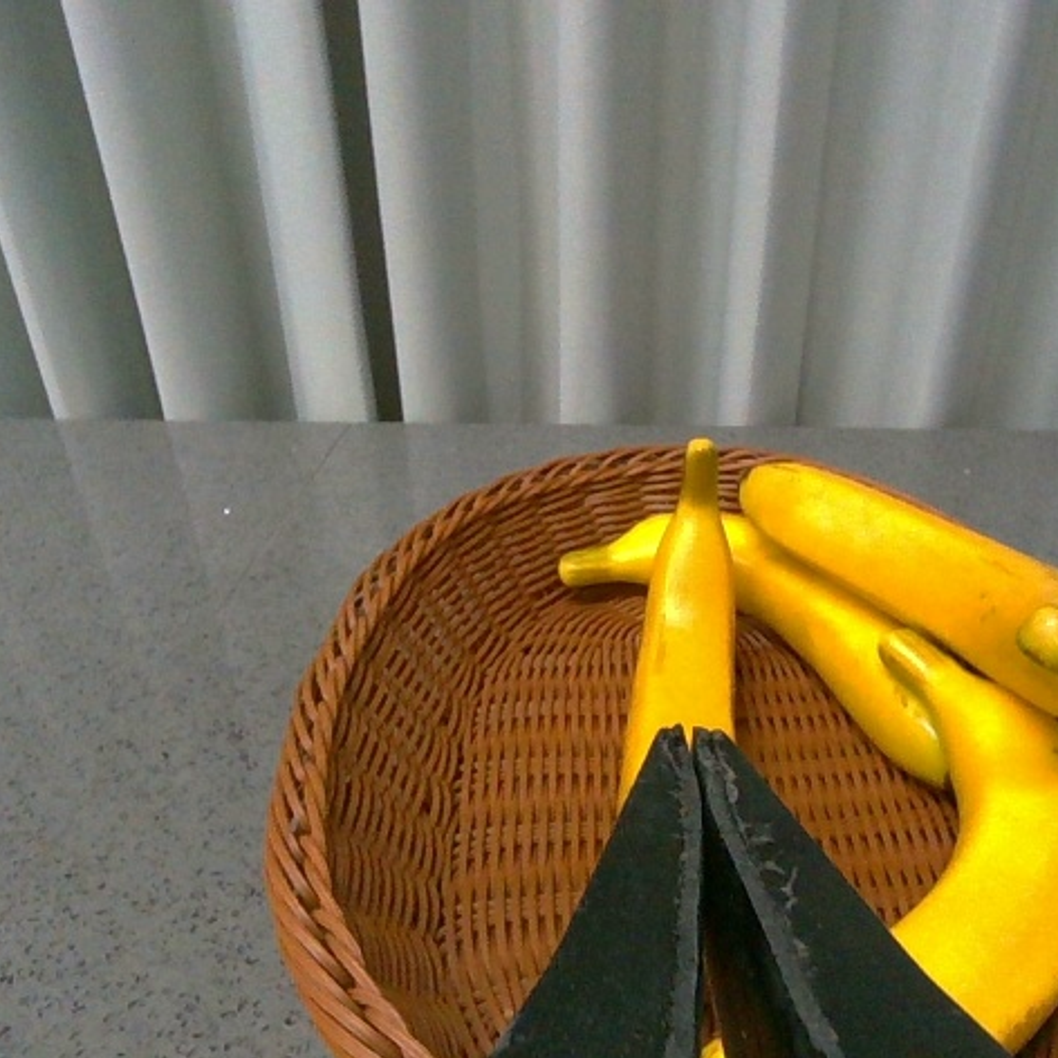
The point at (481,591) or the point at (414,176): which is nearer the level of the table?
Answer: point at (481,591)
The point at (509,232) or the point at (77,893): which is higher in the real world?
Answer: point at (509,232)
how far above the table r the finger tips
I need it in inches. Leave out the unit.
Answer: 6.8
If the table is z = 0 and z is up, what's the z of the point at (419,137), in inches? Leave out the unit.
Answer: 7.3
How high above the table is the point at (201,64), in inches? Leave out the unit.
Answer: 8.9
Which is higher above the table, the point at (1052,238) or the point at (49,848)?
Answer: point at (1052,238)
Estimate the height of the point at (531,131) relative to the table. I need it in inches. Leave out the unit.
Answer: 7.4
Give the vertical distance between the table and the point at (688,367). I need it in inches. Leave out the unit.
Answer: 1.2
